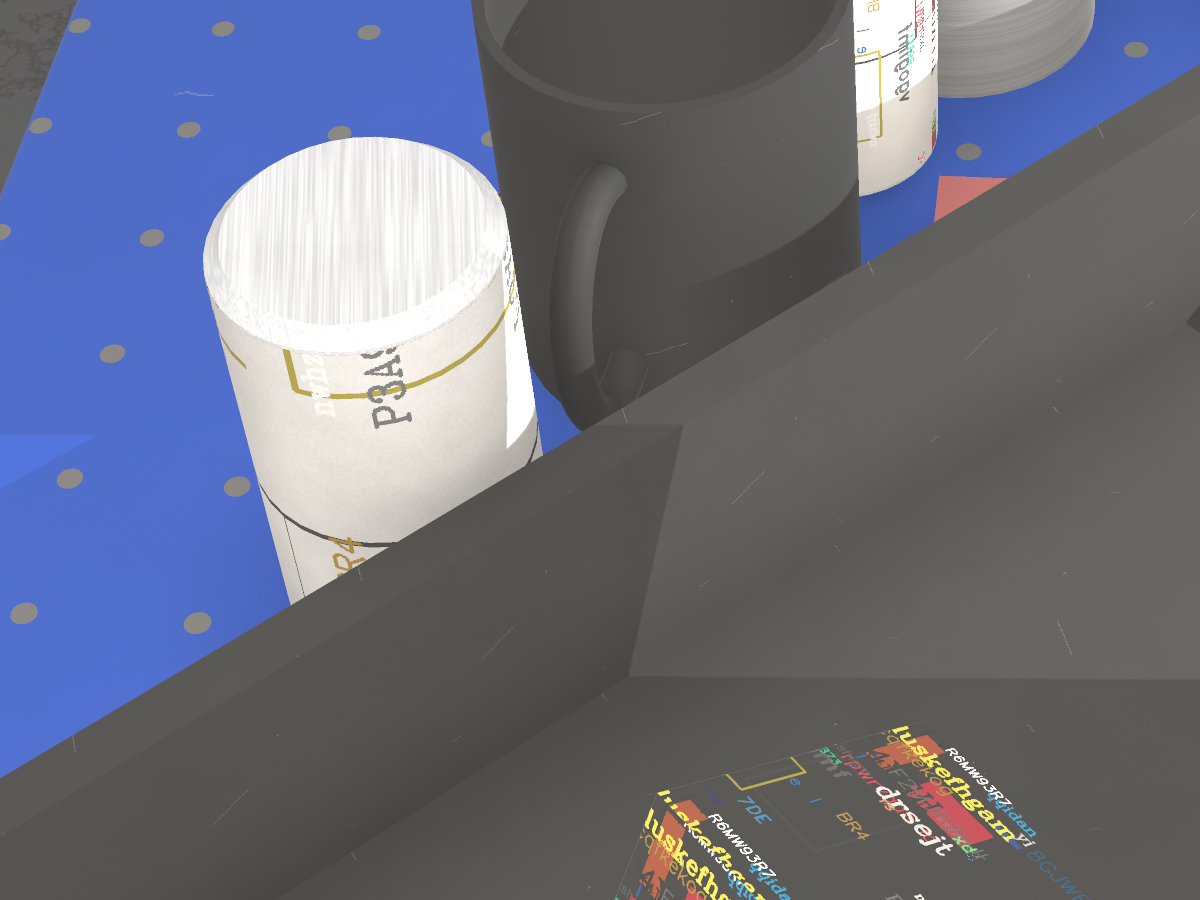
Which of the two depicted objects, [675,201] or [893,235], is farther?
[893,235]

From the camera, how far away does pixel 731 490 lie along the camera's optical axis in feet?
2.216

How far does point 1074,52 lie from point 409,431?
0.935 feet

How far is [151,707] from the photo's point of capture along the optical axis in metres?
0.609

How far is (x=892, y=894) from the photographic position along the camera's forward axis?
0.551 metres

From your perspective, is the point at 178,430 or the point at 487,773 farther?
the point at 178,430

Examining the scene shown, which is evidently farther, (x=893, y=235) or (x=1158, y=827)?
(x=893, y=235)

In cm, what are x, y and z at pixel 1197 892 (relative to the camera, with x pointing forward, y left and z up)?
(64.2, -13.0, -9.6)

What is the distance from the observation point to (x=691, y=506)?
2.197 feet

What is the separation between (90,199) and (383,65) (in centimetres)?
9.4

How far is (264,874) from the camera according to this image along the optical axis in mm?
653

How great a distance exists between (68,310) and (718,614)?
0.212 meters

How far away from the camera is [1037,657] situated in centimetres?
68.8

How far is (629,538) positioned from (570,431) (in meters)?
0.095

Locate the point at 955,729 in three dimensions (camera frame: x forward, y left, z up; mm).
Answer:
(676, -81, -64)

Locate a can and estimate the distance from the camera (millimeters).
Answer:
(370, 345), 613 millimeters

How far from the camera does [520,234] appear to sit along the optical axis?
725 millimetres

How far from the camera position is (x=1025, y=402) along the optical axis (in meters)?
0.731
